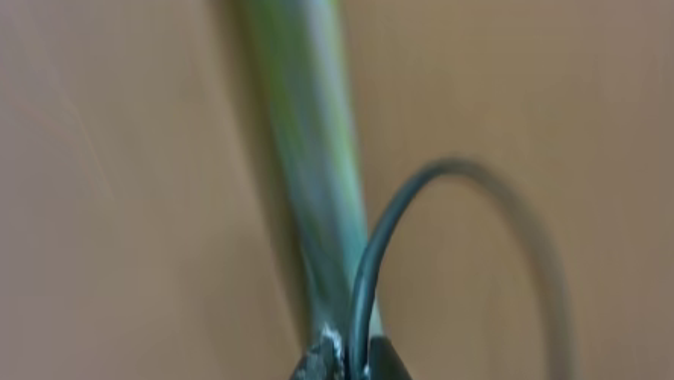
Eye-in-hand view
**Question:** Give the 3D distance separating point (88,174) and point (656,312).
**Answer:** 25.6 cm

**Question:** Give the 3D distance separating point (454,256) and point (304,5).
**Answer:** 16.2 cm

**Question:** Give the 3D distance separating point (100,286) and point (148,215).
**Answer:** 4.7 cm

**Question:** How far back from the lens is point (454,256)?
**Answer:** 27.8 cm

